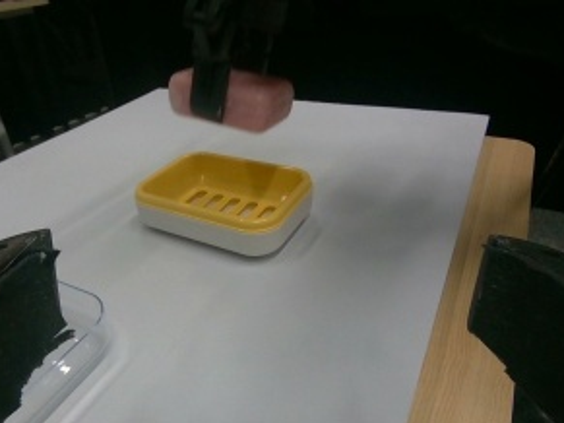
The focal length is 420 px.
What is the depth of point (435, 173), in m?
0.396
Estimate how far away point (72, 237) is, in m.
0.356
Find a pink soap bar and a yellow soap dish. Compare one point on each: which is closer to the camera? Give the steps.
Pink soap bar: at (260, 94), depth ~ 26.7 cm
Yellow soap dish: at (229, 200), depth ~ 36.5 cm
Compare the depths: 26.7 < 36.5
Answer: pink soap bar
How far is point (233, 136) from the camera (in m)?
0.517
